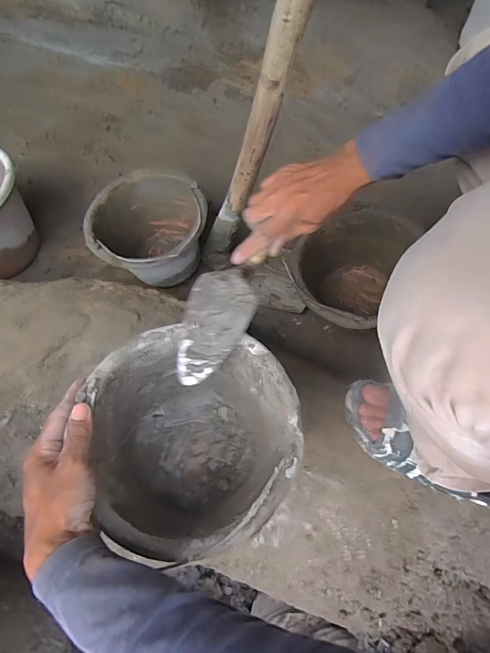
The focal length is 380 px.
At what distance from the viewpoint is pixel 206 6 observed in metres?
0.994

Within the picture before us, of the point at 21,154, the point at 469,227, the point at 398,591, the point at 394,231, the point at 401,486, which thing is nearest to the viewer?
the point at 469,227

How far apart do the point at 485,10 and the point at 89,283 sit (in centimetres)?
96.2

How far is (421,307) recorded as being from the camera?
199mm

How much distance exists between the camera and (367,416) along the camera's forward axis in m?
0.579

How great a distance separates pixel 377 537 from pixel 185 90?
47.41 inches

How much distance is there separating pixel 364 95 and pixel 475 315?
40.17 inches

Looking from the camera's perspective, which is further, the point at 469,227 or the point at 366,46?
the point at 366,46

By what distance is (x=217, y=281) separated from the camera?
46.6 centimetres

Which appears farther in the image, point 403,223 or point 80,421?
point 403,223

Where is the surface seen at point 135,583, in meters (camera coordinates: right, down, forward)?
(-0.086, 0.203, 0.299)

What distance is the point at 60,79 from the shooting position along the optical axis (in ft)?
3.836

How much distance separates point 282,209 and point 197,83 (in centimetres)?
85.5

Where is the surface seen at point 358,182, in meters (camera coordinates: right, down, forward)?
(0.136, -0.173, 0.453)

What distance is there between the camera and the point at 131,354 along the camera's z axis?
0.456 m

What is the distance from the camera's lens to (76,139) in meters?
1.093

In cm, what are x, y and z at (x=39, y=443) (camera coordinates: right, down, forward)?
(-20.3, 11.5, 37.7)

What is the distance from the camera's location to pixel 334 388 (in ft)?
2.078

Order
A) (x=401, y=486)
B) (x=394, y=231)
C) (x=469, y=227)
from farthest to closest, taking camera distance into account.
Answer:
(x=394, y=231) > (x=401, y=486) > (x=469, y=227)

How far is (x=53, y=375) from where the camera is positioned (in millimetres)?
606

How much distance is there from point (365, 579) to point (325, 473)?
0.236 metres

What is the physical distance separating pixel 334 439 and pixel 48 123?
3.805 feet

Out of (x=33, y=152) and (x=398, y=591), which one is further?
(x=33, y=152)
